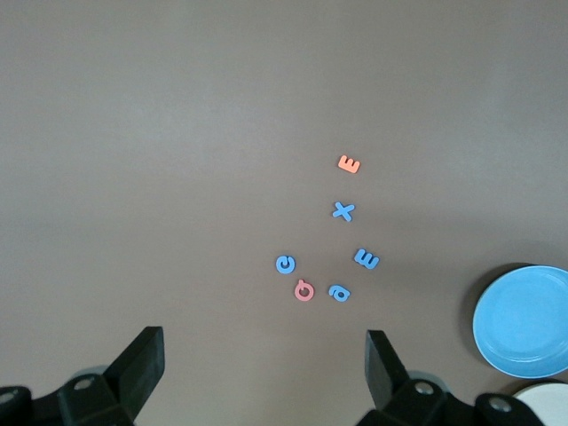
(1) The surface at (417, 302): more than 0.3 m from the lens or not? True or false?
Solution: True
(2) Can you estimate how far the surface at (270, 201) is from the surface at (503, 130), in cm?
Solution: roughly 39.7 cm
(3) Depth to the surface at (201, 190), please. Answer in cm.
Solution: Roughly 59.4 cm.
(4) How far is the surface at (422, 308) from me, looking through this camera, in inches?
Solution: I'd say 23.6 in.
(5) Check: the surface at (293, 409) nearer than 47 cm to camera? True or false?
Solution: False
